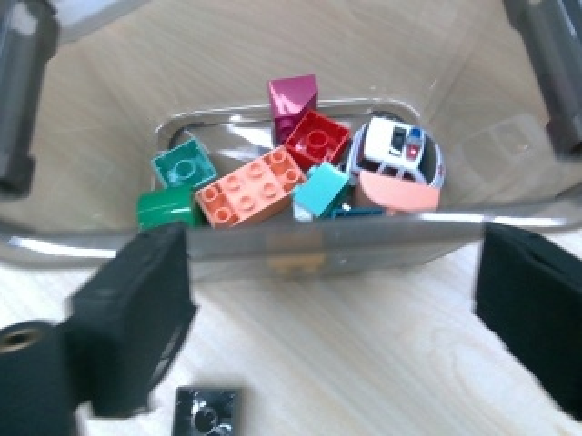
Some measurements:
I'd like to know the width of the teal block @ (184, 168).
A) 0.034 metres B) 0.018 metres C) 0.010 metres
Answer:
A
What's the depth to the orange block @ (248, 195)?
A) 0.169 metres B) 0.240 metres
Answer:
B
